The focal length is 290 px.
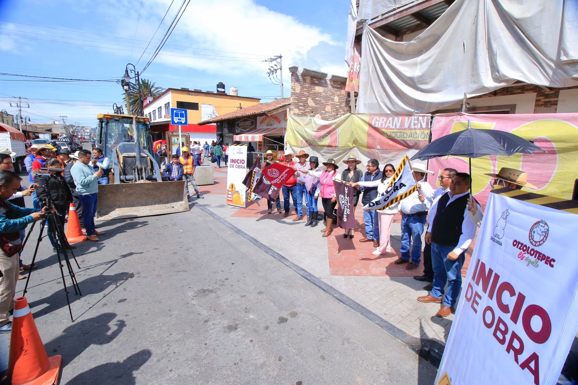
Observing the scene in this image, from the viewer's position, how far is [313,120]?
10.1 metres

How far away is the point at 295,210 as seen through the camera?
898 centimetres

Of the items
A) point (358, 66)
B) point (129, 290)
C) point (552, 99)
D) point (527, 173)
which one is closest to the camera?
point (129, 290)

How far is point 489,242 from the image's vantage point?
2.04 m

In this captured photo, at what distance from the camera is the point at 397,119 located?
25.2 feet

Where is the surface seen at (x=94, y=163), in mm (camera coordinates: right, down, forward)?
(-6393, -942, 9391)

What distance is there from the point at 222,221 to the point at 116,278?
347 centimetres

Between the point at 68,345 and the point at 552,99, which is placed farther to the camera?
the point at 552,99

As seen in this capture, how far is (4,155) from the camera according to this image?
4.38 metres

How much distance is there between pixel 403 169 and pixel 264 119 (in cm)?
1621

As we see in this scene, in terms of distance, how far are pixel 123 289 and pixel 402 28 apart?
38.2ft

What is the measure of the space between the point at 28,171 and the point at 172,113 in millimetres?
4904

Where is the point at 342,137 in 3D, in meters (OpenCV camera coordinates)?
(1.72, -1.76, 9.19)

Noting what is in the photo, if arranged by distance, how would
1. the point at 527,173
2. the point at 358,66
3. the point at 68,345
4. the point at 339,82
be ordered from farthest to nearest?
the point at 339,82, the point at 358,66, the point at 527,173, the point at 68,345

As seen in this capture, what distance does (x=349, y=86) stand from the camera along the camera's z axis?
36.3 feet

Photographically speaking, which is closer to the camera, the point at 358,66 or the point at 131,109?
the point at 358,66

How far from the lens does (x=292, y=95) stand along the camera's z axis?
12227 millimetres

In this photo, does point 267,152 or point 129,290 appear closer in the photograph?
point 129,290

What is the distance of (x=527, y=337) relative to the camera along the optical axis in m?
1.50

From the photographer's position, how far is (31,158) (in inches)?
362

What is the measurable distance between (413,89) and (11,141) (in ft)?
70.6

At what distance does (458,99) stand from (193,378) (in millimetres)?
8499

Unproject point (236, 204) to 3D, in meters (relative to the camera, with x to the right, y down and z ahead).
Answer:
(-1.71, 0.41, 9.40)
